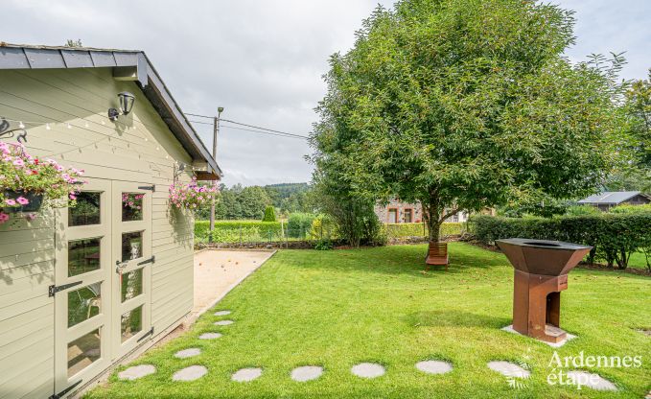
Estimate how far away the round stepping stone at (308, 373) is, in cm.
381.6
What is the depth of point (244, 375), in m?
3.828
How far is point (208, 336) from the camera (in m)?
5.129
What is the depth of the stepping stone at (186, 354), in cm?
448.0
